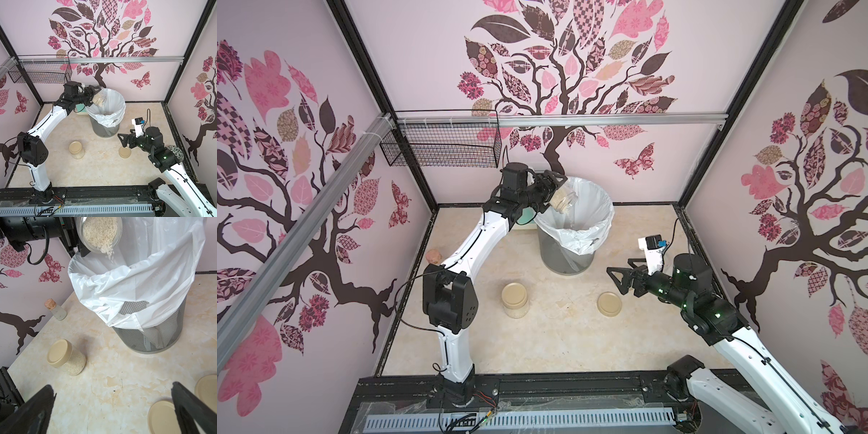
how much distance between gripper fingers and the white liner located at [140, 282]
5.3in
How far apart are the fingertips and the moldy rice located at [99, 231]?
9.9in
